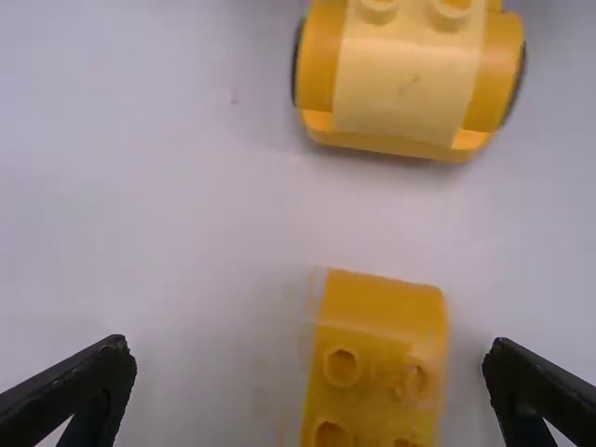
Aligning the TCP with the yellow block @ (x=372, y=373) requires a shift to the right.
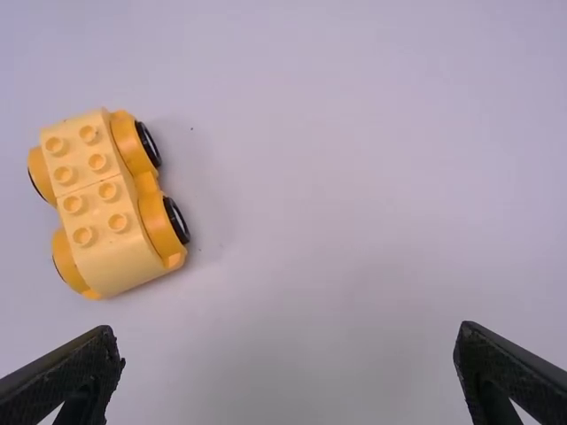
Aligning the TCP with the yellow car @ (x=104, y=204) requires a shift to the left.
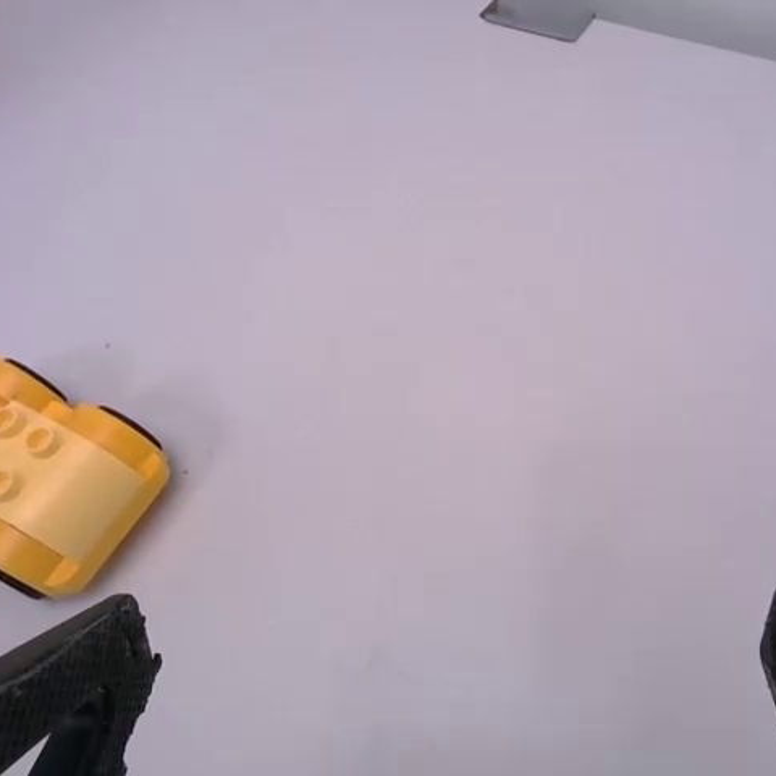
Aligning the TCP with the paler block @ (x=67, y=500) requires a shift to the left.
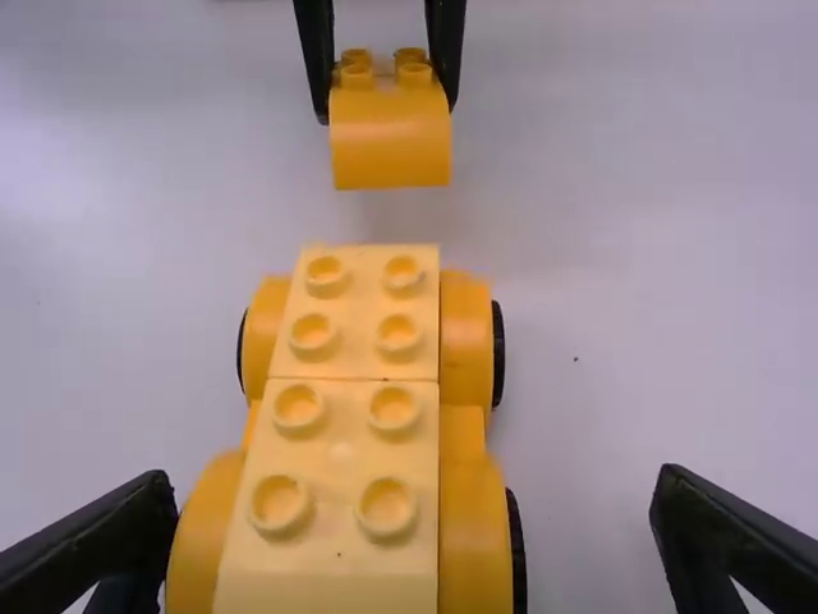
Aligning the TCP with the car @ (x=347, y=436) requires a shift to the left.
